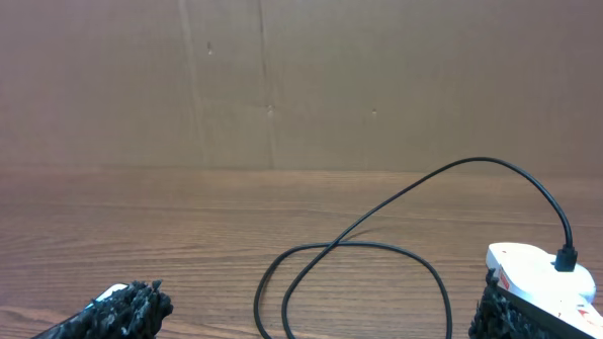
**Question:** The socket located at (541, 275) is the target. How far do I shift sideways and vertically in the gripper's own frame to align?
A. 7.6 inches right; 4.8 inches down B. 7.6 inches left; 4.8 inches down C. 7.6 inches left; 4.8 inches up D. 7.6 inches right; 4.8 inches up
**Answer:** A

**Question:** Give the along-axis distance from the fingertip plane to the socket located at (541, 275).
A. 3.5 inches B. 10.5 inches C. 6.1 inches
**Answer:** C

